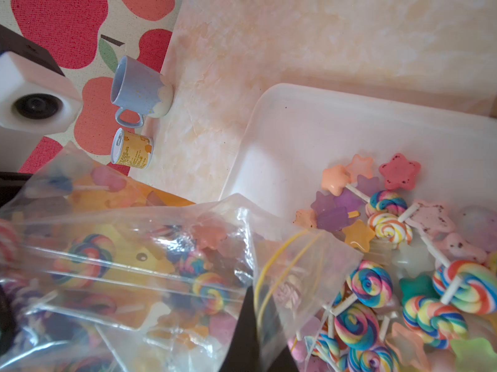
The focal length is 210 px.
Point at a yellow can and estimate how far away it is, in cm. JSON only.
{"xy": [131, 146], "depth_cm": 43.8}
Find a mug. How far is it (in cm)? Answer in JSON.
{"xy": [141, 89], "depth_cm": 39.4}
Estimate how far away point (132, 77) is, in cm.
37.7
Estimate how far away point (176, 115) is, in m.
0.420
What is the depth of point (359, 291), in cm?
12.7
